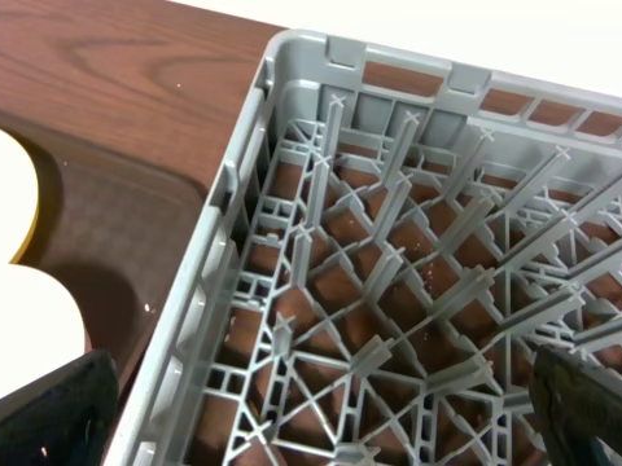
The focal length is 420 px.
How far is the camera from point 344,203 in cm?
34.3

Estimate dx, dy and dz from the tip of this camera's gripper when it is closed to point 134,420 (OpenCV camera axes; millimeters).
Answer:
(-79, 48, 91)

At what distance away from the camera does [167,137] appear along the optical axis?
0.381 meters

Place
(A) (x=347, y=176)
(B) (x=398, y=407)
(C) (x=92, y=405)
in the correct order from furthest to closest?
(A) (x=347, y=176) → (B) (x=398, y=407) → (C) (x=92, y=405)

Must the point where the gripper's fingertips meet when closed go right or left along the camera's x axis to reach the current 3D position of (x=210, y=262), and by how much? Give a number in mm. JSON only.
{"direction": "left", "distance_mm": 60}

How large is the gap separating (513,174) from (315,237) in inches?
7.64

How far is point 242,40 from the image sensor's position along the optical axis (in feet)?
1.476

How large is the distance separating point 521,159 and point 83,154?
1.249ft

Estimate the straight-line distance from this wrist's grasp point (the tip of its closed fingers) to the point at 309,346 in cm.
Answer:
20.2

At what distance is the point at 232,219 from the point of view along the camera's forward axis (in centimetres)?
27.2

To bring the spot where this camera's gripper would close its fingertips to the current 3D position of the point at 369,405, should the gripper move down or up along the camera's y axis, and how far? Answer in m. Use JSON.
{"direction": "down", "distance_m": 0.079}

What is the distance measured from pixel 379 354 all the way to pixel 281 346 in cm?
6.4

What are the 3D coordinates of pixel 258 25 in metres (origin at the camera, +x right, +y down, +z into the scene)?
(-0.058, -0.230, 0.463)

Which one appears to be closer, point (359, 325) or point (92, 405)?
point (92, 405)

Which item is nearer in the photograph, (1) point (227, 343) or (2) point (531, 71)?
(1) point (227, 343)

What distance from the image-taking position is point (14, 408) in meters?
0.068

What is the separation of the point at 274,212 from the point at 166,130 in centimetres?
13.8

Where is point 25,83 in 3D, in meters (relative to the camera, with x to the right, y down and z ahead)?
(-0.271, -0.142, 0.398)

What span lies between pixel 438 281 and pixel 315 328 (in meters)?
0.105

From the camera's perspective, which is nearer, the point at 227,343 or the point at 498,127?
the point at 227,343

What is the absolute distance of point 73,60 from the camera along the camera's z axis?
416mm

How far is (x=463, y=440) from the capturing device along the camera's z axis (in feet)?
0.881

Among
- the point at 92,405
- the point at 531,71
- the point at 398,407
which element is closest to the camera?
the point at 92,405

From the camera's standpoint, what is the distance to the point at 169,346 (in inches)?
7.99

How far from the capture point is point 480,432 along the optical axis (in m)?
0.269

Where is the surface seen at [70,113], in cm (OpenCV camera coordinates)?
(-22.0, -11.0, 38.4)

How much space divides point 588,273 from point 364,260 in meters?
0.168
